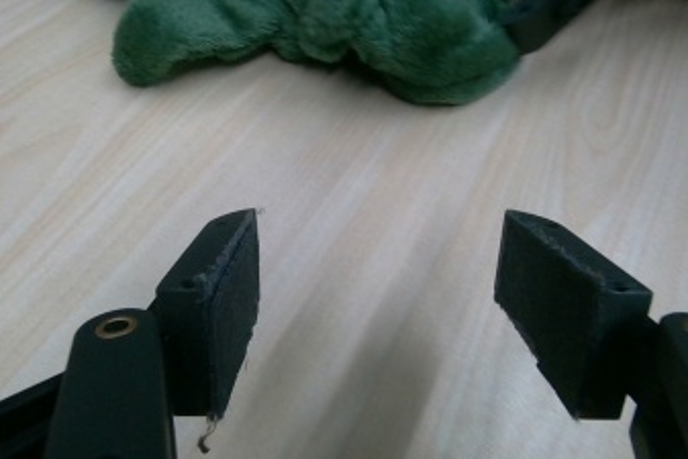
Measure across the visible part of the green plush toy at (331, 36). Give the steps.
Real span ≈ 14.1 cm
Opposite edges: (115, 36), (507, 36)
Span in pixels = 507 - 115 = 392 px
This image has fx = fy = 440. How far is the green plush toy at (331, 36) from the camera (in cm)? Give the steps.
Depth = focal length × real span / span in pixels = 440 × 14.1 / 392 = 15.8 cm
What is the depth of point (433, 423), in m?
0.117
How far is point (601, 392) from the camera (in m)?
0.071
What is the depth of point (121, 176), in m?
0.148
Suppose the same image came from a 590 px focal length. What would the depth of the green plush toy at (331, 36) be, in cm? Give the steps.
Depth = focal length × real span / span in pixels = 590 × 14.1 / 392 = 21.2 cm
